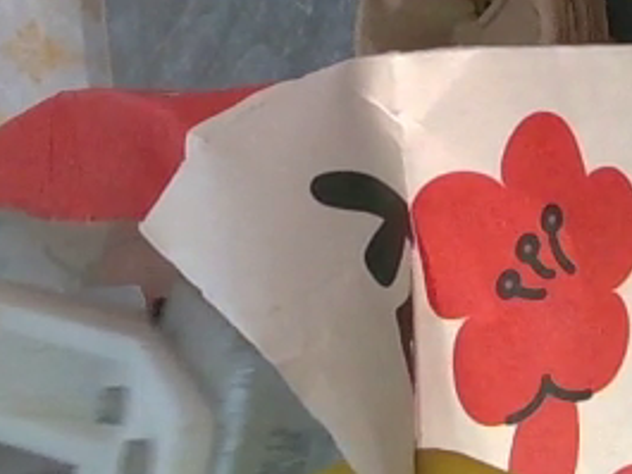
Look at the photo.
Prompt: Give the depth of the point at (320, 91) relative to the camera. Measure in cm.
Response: 9.9 cm

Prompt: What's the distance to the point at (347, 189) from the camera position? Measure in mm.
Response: 97 mm

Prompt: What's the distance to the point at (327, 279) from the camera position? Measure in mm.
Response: 91 mm

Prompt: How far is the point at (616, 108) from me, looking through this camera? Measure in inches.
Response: 4.9 in

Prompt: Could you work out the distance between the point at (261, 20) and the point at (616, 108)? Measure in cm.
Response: 50.1 cm

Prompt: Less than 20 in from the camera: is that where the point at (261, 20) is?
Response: No

